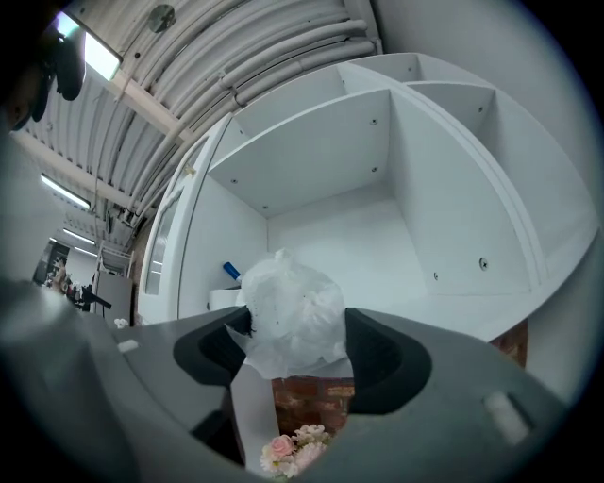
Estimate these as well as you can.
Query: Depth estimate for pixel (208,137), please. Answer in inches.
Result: It's 15.0 inches away.
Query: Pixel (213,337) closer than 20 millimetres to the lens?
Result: Nope.
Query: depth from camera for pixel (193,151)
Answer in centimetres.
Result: Approximately 42.2 centimetres.
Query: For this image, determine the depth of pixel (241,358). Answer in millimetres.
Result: It's 65 millimetres away.
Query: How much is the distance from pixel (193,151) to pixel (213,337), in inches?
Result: My estimate is 25.4 inches.
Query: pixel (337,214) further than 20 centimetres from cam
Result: Yep.
